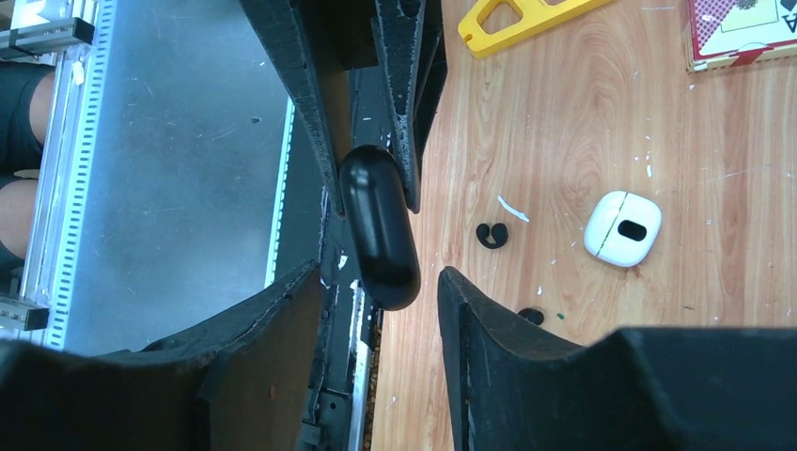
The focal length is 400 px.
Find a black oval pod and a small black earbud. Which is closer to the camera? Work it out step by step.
Black oval pod: at (372, 192), depth ≈ 15.0 cm
Small black earbud: at (499, 232), depth ≈ 34.0 cm
Compare the depths: 15.0 < 34.0
Answer: black oval pod
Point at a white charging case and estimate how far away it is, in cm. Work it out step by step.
Pixel: (623, 225)
Endpoints: (607, 262), (638, 195)
Size in pixels = √((638 - 607)² + (262 - 195)²) = 74 px
Actual size ≈ 5.3 cm
Distance from the camera = focal length × actual size / size in pixels = 400 × 5.3 / 74 = 28.6 cm
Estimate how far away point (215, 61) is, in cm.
49.8
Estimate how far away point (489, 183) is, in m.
0.356
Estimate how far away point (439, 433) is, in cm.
35.0
